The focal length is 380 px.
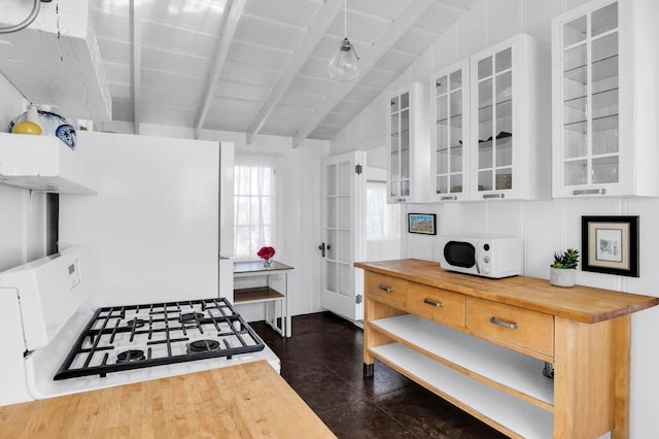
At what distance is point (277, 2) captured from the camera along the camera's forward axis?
260 cm

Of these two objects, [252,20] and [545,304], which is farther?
[252,20]

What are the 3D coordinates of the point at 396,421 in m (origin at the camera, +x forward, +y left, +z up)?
(2.40, -0.43, -1.29)

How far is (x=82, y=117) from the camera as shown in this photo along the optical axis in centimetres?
167

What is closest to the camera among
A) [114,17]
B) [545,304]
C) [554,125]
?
[545,304]

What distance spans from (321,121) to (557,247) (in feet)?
9.29

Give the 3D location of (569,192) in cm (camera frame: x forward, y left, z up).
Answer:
(193, -123, 14)

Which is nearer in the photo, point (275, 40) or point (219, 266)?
point (219, 266)

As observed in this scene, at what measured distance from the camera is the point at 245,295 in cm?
415

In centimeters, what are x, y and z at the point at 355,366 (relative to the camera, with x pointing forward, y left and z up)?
(327, -23, -127)

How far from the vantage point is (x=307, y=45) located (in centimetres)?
285

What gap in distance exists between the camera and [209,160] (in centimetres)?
212

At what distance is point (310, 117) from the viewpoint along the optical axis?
4.34m

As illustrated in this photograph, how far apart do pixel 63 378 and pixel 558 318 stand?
6.12ft

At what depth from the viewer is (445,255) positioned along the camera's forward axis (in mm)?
2557

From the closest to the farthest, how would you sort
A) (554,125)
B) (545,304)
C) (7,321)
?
(7,321) < (545,304) < (554,125)

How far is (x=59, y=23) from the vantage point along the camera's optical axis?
94cm

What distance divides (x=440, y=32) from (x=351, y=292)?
2.81m

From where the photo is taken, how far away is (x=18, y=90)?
133cm

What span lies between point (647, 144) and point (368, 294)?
196 centimetres

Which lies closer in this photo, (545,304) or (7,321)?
(7,321)

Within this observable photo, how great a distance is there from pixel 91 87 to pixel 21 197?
51 cm

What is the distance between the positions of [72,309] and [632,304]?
89.3 inches
